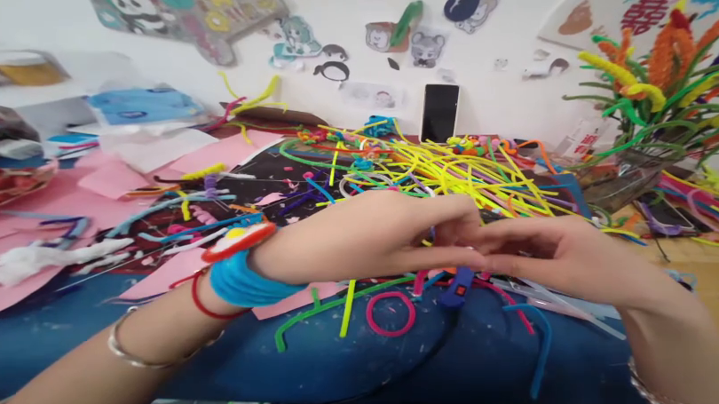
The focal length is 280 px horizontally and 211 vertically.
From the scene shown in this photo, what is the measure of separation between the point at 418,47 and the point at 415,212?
544 mm

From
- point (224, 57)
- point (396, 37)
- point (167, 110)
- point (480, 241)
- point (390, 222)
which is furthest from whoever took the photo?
point (224, 57)

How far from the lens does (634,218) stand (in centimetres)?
44.0

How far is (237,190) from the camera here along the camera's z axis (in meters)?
0.468

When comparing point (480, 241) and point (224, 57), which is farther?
point (224, 57)

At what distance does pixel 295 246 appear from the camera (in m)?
0.158

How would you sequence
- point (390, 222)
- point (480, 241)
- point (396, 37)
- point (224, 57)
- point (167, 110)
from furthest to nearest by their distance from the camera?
point (224, 57)
point (167, 110)
point (396, 37)
point (480, 241)
point (390, 222)

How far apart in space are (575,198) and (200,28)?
2.517 feet

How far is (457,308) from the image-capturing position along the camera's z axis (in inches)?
11.29

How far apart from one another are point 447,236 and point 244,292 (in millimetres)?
123

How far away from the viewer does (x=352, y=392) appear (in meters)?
0.283

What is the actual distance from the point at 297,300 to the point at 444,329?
15.8 centimetres

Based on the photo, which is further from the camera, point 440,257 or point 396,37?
point 396,37

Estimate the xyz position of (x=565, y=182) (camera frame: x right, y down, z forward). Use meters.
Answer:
(0.374, -0.047, 0.456)

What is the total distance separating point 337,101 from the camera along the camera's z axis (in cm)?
63.8

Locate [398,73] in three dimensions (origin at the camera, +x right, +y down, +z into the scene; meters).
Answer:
(0.081, -0.347, 0.562)

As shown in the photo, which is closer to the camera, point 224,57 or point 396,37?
point 396,37

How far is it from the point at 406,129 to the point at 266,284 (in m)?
0.602

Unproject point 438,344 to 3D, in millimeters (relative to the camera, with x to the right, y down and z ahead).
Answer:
(81, 192, 278)

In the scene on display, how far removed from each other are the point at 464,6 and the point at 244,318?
67.1 centimetres

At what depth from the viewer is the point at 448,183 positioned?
466 mm

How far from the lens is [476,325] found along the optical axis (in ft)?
0.933

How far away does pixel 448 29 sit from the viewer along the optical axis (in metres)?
0.478
